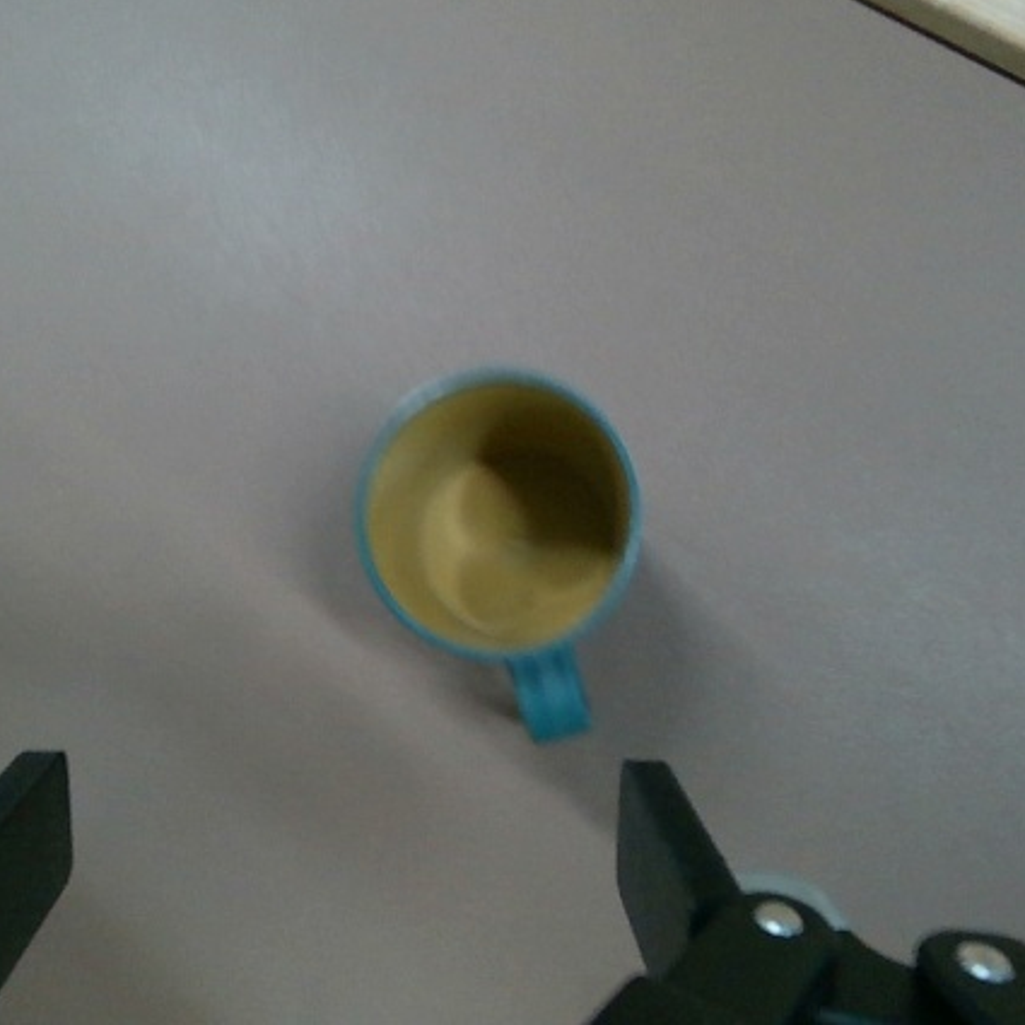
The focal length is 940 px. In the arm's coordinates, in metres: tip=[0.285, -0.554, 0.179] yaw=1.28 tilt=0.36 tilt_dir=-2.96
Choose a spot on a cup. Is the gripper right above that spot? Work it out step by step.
Cup: at (498, 507)
Where the gripper would land: (466, 736)
Offset right in the picture ≈ 0.015 m
Offset up in the picture ≈ 0.085 m
Picture right, in the arm's axes = (cos(yaw), sin(yaw)) = (cos(1.28), sin(1.28)) = (0.287, 0.958)
Picture up, in the arm's axes = (-sin(yaw), cos(yaw)) = (-0.958, 0.287)
Move = offset right × picture right + offset up × picture up = 0.015 × (0.287, 0.958) + 0.085 × (-0.958, 0.287) = (-0.077, 0.039) m
Target = tip + move = (0.285, -0.554) + (-0.077, 0.039) = (0.208, -0.515) m
Length of the move = √((-0.077)² + 0.039²) = 0.086 m
Lined up (within 0.02 m)? 0.086 ≥ 0.02, so no
